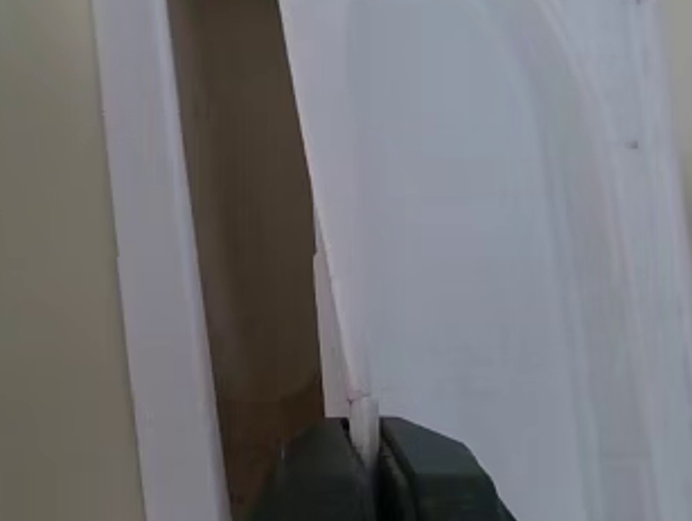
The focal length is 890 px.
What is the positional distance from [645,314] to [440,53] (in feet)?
0.205

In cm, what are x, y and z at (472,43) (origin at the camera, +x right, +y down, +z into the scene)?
(2.2, -3.8, 16.7)

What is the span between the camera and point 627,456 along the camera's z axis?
163 mm

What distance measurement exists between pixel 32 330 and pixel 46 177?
2.4 cm

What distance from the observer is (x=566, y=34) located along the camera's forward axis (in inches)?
7.08

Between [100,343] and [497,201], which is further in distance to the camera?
[497,201]

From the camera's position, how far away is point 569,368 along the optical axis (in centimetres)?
16.1

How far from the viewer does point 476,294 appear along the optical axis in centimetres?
15.3

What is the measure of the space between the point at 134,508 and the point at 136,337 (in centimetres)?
2.4

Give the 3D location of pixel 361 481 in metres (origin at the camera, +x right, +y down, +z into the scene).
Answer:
(0.001, 0.020, 0.078)

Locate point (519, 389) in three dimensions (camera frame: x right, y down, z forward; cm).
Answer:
(2.9, 2.2, 15.3)

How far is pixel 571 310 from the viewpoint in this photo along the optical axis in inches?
6.51

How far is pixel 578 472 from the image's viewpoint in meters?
0.157

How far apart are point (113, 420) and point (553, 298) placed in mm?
83

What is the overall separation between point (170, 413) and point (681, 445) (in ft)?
0.336

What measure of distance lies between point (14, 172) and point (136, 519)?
0.171 ft

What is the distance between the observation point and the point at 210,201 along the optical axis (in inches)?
5.68

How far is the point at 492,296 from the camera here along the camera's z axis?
155 mm

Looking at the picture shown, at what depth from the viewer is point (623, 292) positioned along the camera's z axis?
17.2cm
